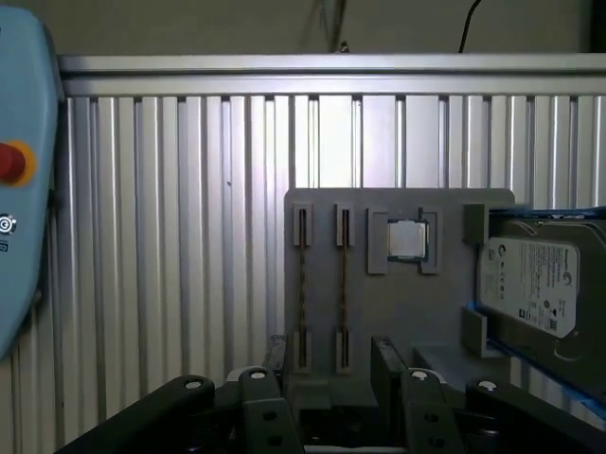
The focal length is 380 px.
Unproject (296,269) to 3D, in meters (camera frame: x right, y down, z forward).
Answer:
(-0.006, 0.034, 0.333)

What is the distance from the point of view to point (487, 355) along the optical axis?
301 mm

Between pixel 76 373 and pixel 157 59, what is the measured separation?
0.973 feet

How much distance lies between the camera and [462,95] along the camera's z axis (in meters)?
0.337

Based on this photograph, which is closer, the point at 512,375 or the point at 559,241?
the point at 559,241

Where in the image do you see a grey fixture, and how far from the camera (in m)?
[446,330], 0.336 m

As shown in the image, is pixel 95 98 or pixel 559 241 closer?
pixel 559 241

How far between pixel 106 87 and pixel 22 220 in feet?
0.447

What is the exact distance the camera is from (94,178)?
337 millimetres

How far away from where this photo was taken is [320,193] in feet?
1.085

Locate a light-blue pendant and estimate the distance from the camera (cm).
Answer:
[20, 189], 29.9 cm

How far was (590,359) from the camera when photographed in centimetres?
20.7

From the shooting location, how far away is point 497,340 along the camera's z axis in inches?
11.72

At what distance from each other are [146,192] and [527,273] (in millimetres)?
316

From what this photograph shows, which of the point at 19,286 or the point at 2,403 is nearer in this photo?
the point at 19,286

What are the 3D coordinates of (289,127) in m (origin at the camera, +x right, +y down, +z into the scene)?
(-0.013, -0.093, 0.337)

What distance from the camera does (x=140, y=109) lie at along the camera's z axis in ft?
1.111

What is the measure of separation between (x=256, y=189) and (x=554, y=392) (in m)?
0.336

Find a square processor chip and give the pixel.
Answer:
(408, 239)

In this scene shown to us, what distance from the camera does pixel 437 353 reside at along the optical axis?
1.072 ft

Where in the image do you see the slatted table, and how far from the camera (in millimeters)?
(170, 237), 339 millimeters
